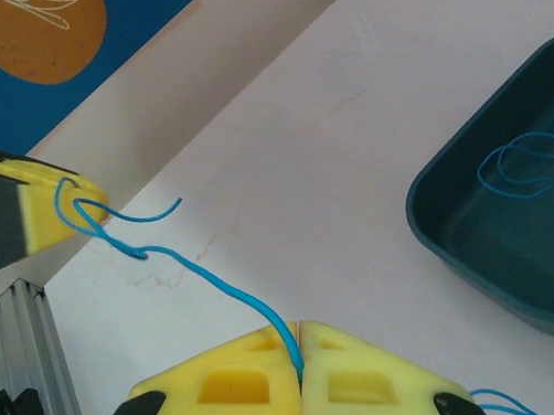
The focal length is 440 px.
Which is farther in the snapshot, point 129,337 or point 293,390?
point 129,337

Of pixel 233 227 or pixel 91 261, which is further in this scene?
pixel 91 261

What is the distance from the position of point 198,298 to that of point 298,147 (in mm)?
212

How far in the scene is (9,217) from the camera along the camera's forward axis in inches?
8.33

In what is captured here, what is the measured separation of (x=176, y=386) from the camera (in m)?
0.068

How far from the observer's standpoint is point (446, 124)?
43.6 cm

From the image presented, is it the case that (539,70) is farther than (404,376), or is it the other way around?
(539,70)

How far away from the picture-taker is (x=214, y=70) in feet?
2.296

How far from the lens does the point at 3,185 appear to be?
0.683 ft

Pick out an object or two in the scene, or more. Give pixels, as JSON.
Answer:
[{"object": "thin blue flexible cable", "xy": [232, 290]}, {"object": "teal plastic bin", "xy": [472, 262]}]

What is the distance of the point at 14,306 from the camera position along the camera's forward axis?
2.102ft

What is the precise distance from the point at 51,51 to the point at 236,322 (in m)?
0.425

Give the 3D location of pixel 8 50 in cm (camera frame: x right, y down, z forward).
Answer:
(-33.1, -19.4, 53.4)

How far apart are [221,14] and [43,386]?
21.97 inches

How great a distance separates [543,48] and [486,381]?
26.7 cm

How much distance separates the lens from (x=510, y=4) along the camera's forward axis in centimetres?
48.4

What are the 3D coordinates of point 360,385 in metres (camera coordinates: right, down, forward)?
(0.014, 0.030, 0.074)

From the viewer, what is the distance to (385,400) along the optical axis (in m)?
0.071
